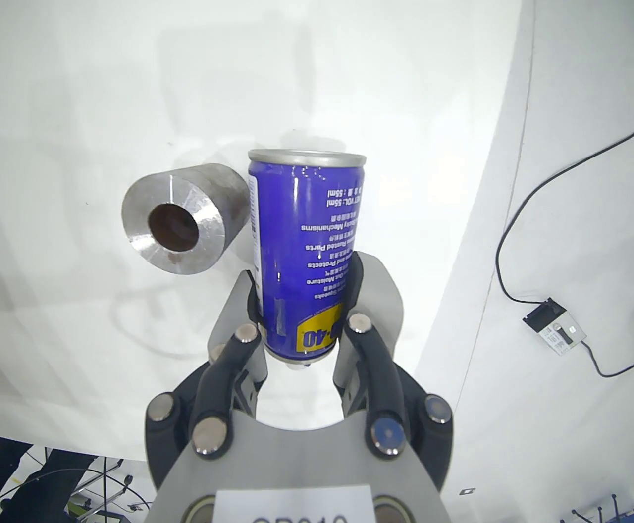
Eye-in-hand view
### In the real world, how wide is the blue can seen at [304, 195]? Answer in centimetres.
~3.9 centimetres.

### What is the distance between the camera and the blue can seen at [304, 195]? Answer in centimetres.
~7.7 centimetres.

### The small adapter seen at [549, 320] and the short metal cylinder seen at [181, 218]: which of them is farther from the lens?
The small adapter.

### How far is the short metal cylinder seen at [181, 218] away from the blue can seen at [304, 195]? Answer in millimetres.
~52 millimetres.

